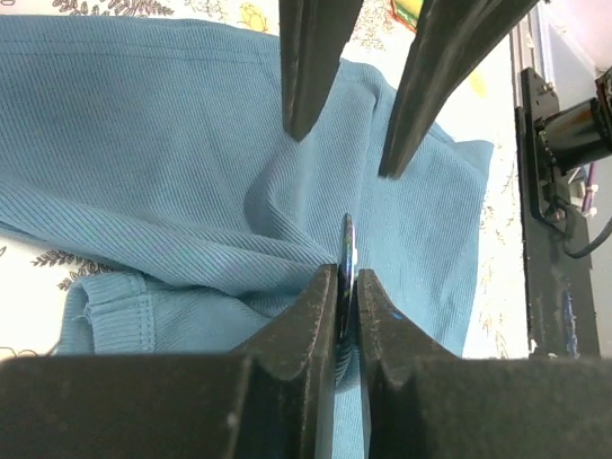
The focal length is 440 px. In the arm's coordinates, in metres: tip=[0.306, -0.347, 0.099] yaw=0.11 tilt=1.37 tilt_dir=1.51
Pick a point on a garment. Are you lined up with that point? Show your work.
Garment: at (151, 162)
Going straight down, the gripper lands at: (242, 316)
Gap right in the image ≈ -0.054 m
Gap up in the image ≈ 0.060 m
Image right, in the arm's axes = (cos(yaw), sin(yaw)) = (cos(0.11), sin(0.11)) = (0.994, 0.110)
Image up, in the arm's axes = (-sin(yaw), cos(yaw)) = (-0.110, 0.994)
Move = gap right × image right + gap up × image up = -0.054 × (0.994, 0.110) + 0.060 × (-0.110, 0.994) = (-0.060, 0.054) m
New position = tip + move = (0.306, -0.347) + (-0.060, 0.054) = (0.246, -0.293) m
Length of the move = √((-0.060)² + 0.054²) = 0.081 m
Lined up (within 0.02 m)? 0.081 ≥ 0.02, so no
